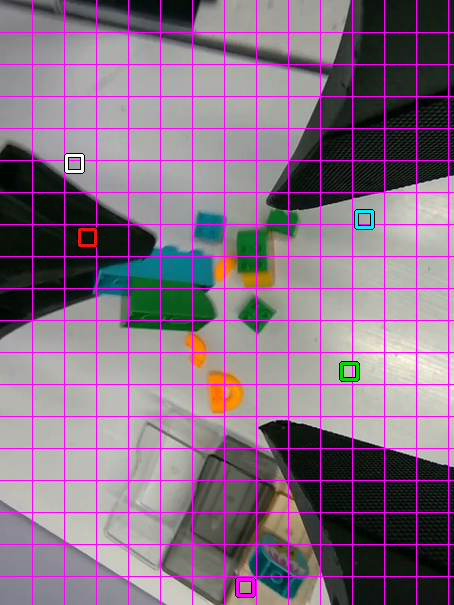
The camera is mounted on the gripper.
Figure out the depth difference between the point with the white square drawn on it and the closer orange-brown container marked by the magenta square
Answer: ~6.6 centimetres.
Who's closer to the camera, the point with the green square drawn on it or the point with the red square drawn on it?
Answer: The point with the red square drawn on it.
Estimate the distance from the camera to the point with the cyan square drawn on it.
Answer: ~40.6 centimetres.
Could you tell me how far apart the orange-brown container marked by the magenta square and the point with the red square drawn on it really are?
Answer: ~45.3 centimetres.
